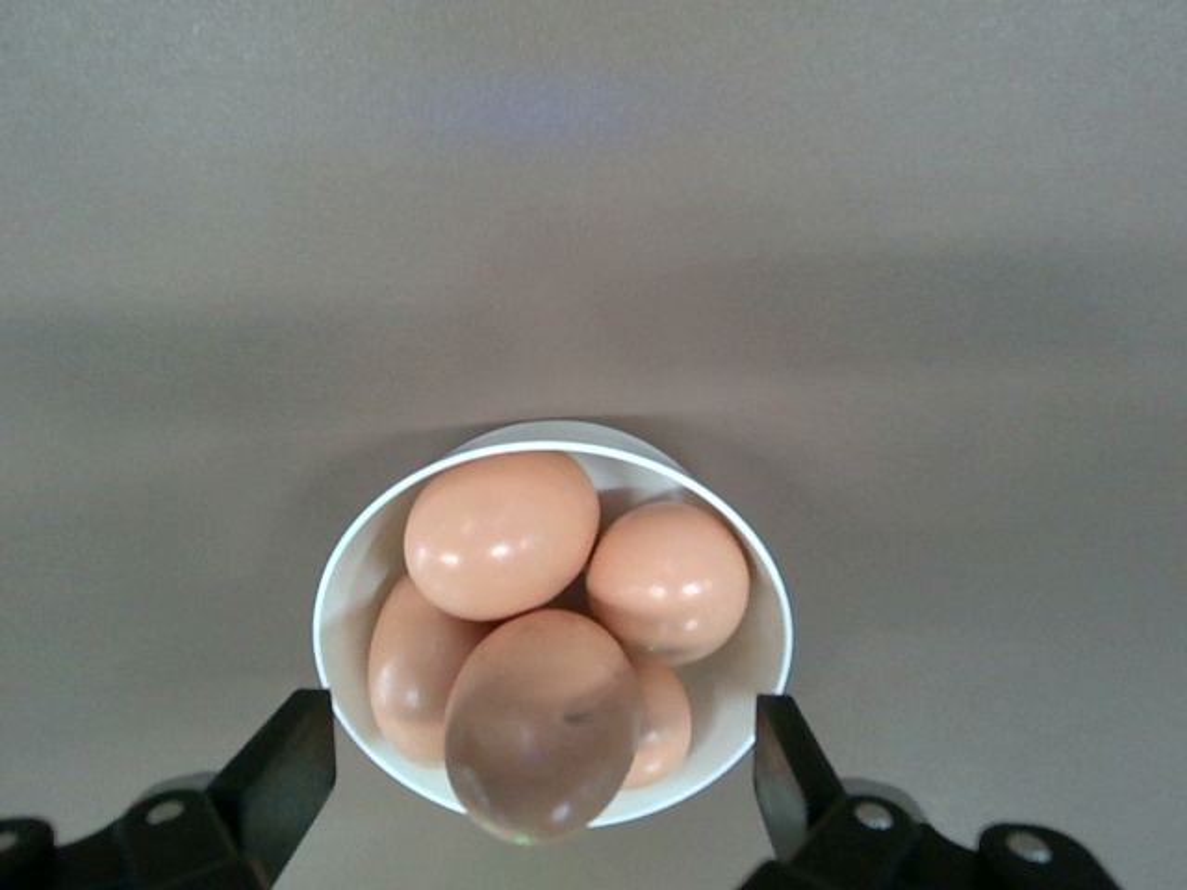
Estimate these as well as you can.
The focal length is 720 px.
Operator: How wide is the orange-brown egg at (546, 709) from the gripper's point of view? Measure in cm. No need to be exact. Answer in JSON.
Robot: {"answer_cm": 4}
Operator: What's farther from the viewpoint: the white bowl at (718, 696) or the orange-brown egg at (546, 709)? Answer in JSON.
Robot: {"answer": "white bowl"}
